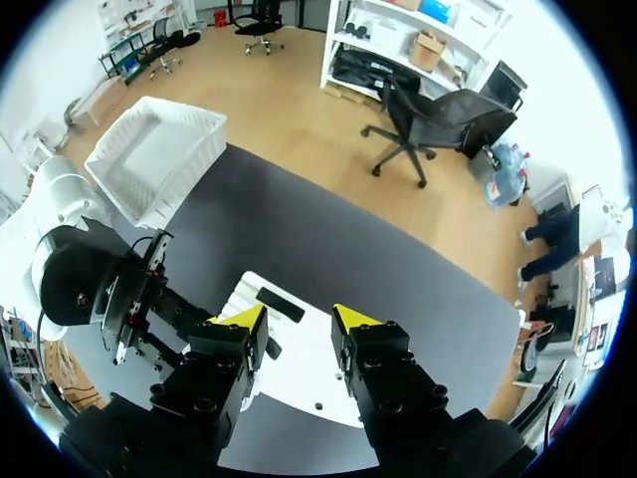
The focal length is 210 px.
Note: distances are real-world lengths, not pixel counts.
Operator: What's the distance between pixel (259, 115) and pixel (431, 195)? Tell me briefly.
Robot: The distance from pixel (259, 115) to pixel (431, 195) is 1412 mm.
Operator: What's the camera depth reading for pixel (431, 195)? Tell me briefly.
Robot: Pixel (431, 195) is at a depth of 1277 mm.
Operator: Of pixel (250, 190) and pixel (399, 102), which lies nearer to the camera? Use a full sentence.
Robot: Out of pixel (250, 190) and pixel (399, 102), closest to the camera is pixel (250, 190).
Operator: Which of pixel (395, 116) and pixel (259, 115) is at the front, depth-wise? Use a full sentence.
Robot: Between pixel (395, 116) and pixel (259, 115), the one closer to the camera is pixel (395, 116).
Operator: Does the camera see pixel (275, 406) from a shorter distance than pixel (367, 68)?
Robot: yes
